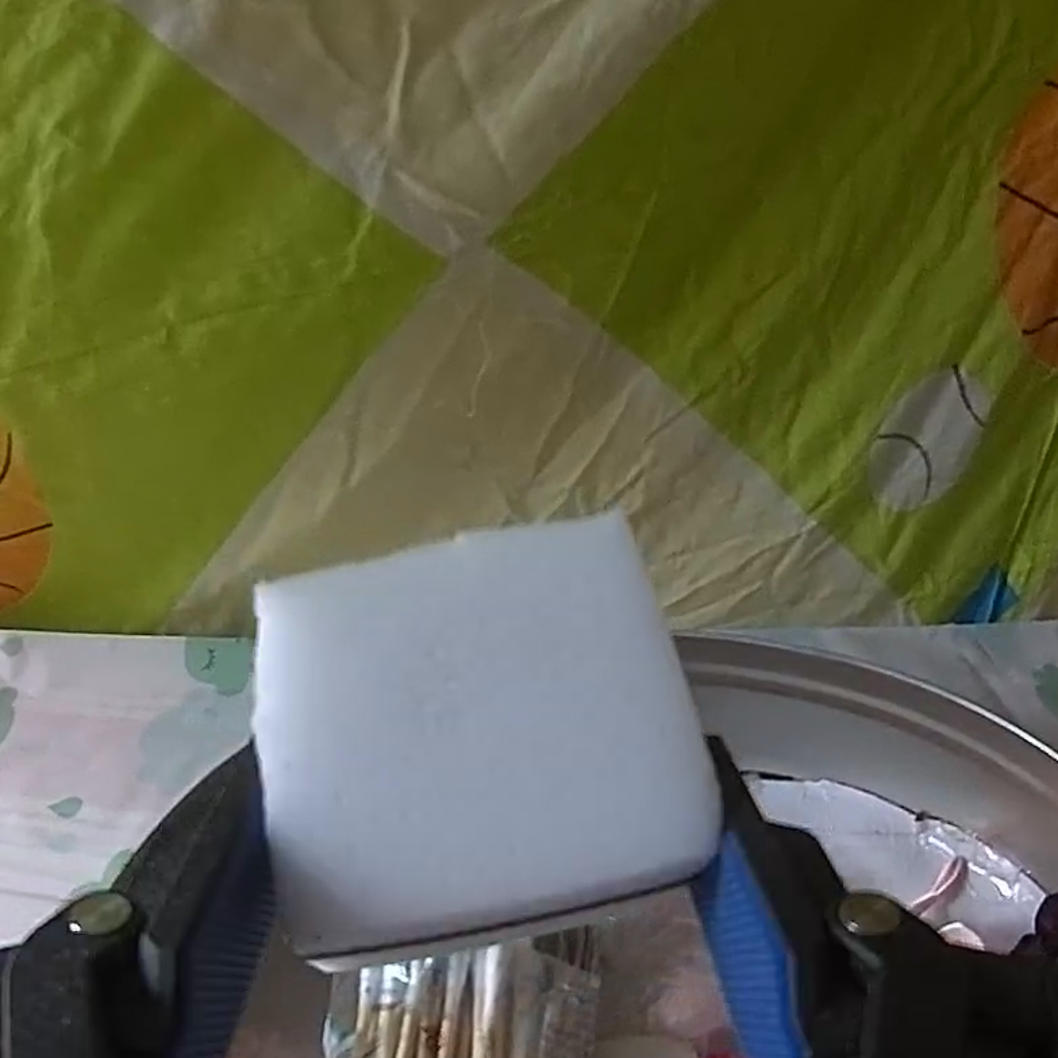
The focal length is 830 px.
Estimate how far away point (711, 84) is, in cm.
25.9
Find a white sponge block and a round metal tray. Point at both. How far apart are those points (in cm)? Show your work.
White sponge block: at (474, 703), depth ≈ 10.6 cm
Round metal tray: at (939, 703), depth ≈ 22.7 cm
Gap in the image plane ≈ 14.6 cm
Depth gap = 22.7 - 10.6 = 12.1 cm
Distance = √(gap in the image plane² + depth gap²) = √(14.6² + 12.1²) = 19.0 cm
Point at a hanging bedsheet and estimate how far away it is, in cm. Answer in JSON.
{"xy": [372, 95], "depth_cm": 24.8}
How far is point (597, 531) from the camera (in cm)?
12.3
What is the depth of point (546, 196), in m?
0.278
